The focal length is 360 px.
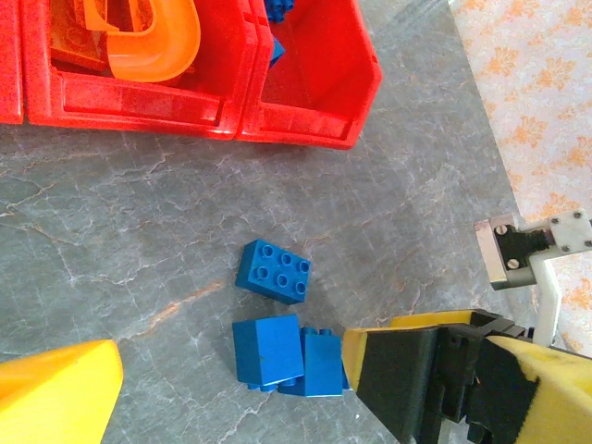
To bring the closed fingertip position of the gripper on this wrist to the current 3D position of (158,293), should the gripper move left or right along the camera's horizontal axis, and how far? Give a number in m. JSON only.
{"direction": "left", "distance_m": 0.083}

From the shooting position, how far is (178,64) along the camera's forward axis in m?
0.237

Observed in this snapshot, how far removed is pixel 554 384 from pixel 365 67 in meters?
0.283

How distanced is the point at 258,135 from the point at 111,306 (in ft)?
0.484

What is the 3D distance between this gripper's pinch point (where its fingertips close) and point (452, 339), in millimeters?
115

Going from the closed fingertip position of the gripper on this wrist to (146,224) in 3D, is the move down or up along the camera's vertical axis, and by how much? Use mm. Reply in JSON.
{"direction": "up", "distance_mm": 34}

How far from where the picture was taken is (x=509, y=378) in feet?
0.267

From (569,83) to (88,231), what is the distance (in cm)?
69.2

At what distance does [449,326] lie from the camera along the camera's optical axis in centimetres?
18.4

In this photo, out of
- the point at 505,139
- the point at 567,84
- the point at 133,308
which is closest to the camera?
the point at 133,308

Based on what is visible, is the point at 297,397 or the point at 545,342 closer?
the point at 545,342

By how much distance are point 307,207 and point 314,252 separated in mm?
39

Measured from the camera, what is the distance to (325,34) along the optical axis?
333 mm

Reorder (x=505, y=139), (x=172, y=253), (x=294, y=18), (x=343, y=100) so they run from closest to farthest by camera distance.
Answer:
(x=172, y=253)
(x=343, y=100)
(x=294, y=18)
(x=505, y=139)

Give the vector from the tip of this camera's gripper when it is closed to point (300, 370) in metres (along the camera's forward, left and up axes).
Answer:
(0.136, -0.004, -0.058)

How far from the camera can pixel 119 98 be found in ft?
0.660

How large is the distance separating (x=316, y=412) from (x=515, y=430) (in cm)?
20.7

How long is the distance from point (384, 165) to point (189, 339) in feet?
0.906

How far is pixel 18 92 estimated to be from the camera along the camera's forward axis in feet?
0.566

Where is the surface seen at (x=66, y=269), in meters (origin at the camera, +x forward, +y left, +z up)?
(0.199, 0.124, -0.026)

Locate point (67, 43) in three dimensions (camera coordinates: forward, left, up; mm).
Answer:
(222, 138, 110)

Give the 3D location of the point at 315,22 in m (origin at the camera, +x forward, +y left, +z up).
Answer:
(0.341, -0.023, 0.189)

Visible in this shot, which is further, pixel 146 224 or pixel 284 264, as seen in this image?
pixel 284 264

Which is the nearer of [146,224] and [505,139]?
[146,224]

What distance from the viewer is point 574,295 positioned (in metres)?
0.549

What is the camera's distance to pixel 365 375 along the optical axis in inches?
7.78

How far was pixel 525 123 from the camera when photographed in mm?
612
